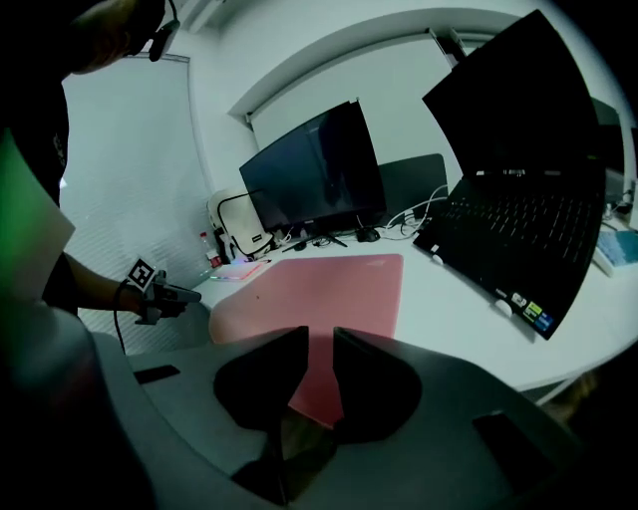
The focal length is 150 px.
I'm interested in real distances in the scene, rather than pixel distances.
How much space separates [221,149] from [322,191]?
806mm

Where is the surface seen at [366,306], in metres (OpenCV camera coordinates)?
(0.076, 0.090, 0.239)

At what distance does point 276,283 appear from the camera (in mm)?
415

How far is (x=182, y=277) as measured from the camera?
0.585 m

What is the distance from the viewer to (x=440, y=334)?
0.485 feet

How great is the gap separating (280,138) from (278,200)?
0.258m

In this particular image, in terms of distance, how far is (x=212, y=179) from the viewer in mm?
722

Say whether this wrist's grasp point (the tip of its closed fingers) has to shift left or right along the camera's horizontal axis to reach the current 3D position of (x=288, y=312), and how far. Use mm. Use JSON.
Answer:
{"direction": "left", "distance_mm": 57}

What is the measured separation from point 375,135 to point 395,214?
435 mm

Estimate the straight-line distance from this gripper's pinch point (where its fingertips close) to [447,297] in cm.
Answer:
22.4

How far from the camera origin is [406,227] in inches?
19.83

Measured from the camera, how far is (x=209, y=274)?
69.3 cm

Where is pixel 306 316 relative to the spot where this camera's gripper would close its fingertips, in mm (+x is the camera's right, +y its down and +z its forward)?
(-19, 62, 152)

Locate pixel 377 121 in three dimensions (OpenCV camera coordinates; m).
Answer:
(0.277, -0.652, 0.579)

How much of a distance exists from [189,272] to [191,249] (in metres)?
0.118

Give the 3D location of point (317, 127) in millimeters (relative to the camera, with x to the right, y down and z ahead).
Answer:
(-12, -416, 413)

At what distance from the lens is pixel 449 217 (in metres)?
0.293

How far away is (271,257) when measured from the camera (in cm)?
68.1

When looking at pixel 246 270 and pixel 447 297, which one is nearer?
pixel 447 297

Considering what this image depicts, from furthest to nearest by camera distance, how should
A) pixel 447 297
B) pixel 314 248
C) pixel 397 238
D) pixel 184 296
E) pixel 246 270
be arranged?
pixel 314 248, pixel 246 270, pixel 397 238, pixel 184 296, pixel 447 297

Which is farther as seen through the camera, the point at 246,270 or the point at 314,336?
the point at 246,270

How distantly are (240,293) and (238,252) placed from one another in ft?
1.089

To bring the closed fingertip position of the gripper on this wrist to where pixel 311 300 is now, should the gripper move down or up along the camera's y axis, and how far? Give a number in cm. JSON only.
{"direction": "down", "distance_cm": 4.5}

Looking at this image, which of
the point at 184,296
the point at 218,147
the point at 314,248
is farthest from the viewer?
the point at 218,147

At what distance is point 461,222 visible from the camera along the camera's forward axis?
0.254 m

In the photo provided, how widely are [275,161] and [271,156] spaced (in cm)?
3.1

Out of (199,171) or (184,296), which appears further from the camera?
(199,171)
